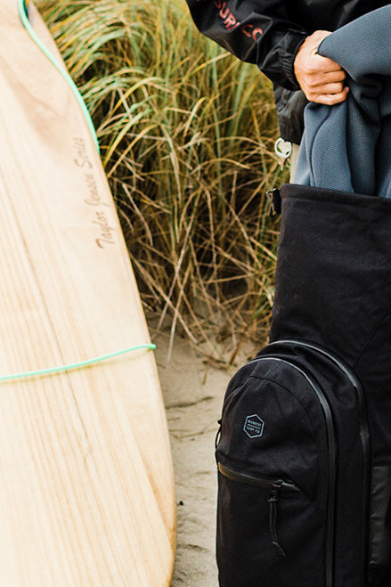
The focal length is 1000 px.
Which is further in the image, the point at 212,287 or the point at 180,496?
the point at 212,287

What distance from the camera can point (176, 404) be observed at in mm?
3017

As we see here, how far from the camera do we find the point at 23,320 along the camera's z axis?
2.51 metres

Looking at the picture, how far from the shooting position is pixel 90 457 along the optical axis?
238 cm

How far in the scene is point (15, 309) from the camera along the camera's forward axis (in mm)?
2526

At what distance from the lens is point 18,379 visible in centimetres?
242

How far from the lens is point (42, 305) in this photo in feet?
8.35

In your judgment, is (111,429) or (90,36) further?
(90,36)

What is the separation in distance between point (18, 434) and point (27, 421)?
0.12ft

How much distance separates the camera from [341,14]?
80.0 inches

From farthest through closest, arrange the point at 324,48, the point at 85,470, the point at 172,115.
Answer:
the point at 172,115, the point at 85,470, the point at 324,48

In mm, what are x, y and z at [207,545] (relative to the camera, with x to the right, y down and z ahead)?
(29, 600, 2523)

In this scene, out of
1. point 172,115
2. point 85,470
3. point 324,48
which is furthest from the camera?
point 172,115

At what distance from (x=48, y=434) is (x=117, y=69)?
1.32 meters

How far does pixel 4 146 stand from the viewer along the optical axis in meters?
2.80

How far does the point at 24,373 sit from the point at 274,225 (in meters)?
1.01

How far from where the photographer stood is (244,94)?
9.98 feet

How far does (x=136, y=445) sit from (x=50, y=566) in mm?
345

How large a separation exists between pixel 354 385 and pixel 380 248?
255 mm

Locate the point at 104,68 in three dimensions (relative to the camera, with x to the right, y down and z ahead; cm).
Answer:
(-29, -73, 318)

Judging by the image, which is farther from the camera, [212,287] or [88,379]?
[212,287]

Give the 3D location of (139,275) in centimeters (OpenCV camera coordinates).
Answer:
(-17, -6, 310)

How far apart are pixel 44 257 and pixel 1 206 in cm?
20
